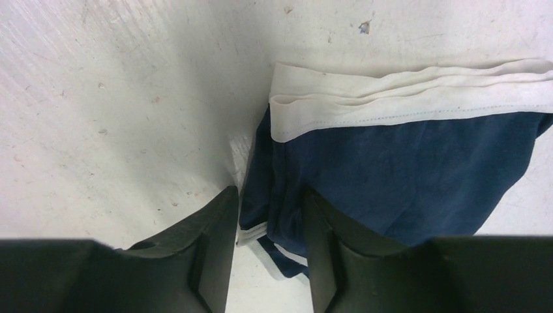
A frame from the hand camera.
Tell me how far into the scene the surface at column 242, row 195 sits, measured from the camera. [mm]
~150mm

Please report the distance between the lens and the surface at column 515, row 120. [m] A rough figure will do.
~0.14m

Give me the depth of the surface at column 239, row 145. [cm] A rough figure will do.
~13cm

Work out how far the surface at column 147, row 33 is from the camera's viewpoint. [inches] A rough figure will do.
~4in

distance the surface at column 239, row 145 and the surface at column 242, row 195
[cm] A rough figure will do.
~3cm

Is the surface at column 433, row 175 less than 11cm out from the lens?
nope

